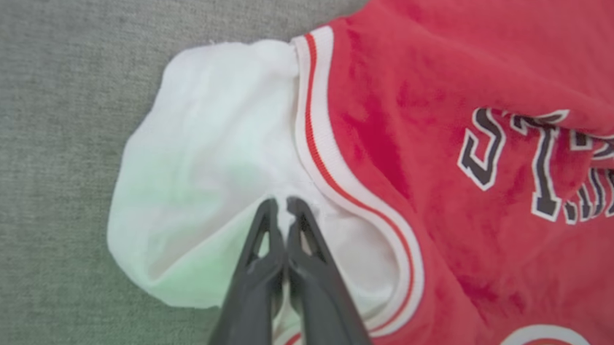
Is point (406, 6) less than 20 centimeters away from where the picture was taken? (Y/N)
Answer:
Y
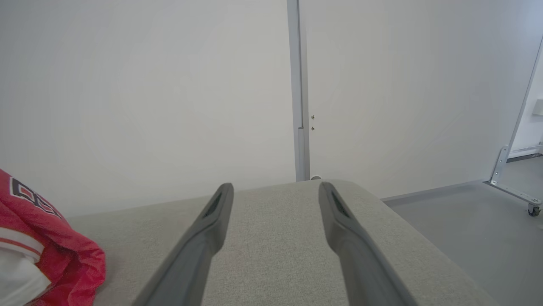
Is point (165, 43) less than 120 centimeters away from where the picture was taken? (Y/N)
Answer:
Y
